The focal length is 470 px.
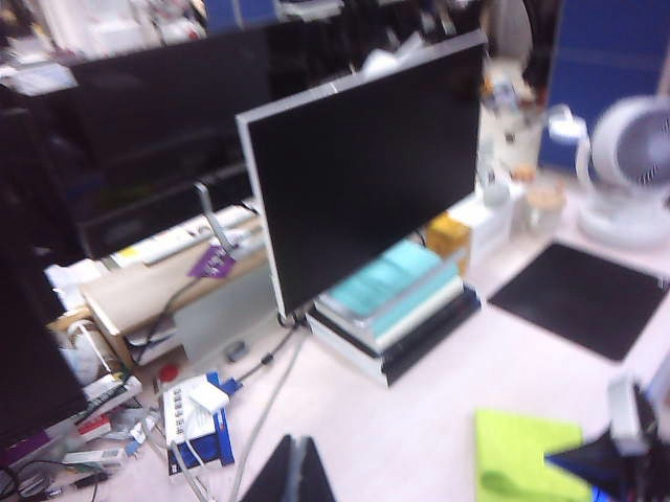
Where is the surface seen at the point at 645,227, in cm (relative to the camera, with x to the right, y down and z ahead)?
(69.8, -5.8, 110.7)

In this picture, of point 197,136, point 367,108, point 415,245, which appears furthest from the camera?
point 415,245

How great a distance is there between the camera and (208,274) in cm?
90.9

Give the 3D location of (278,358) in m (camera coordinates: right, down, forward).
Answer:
(-0.127, 0.207, 0.927)

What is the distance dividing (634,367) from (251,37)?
899 mm

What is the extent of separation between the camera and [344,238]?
77.2cm

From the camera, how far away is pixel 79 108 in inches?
27.96

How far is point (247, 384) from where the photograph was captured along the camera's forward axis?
2.888 ft

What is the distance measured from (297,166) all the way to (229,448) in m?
0.45

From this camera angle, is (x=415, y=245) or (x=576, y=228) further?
(x=576, y=228)

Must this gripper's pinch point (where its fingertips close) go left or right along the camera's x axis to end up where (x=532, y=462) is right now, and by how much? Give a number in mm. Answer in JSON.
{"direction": "right", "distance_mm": 280}

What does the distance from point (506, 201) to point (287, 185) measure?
25.80 inches

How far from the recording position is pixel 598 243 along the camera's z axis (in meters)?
1.16

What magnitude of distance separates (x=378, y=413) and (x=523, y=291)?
0.45 metres

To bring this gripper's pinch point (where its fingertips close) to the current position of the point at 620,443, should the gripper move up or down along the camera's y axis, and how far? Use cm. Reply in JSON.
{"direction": "down", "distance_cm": 14.4}

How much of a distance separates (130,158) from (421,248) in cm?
59.1

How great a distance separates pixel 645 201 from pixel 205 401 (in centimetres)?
104.1

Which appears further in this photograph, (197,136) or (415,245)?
(415,245)

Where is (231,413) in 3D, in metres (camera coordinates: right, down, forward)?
(-0.194, 0.280, 0.828)

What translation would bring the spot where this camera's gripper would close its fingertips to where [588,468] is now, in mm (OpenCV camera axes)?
(261, 184, 396)

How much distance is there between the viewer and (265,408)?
0.83 meters

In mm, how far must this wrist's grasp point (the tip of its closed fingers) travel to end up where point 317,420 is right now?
749

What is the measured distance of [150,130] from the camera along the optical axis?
79.5 cm

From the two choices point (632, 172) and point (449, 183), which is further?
point (632, 172)

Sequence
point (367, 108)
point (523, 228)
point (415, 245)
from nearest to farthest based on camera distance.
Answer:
point (367, 108) < point (415, 245) < point (523, 228)

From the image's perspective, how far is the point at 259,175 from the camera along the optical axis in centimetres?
60.0

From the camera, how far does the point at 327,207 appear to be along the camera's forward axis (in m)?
0.71
